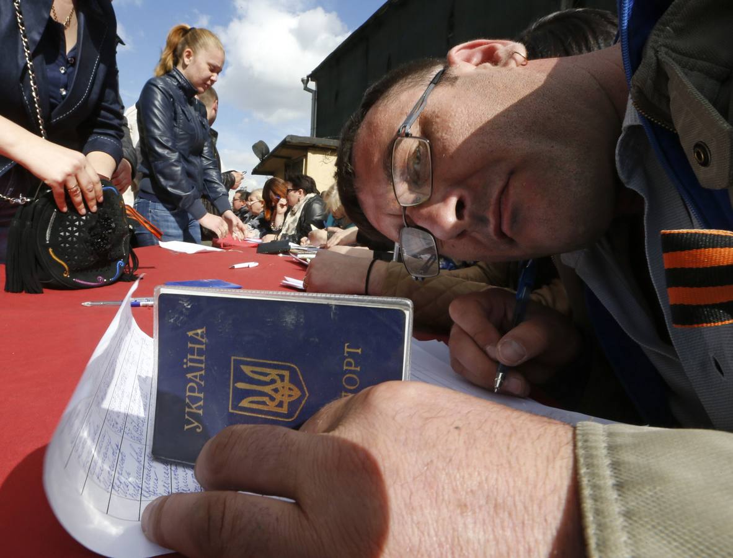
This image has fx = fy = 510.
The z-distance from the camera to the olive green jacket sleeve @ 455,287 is 62.8 centimeters.
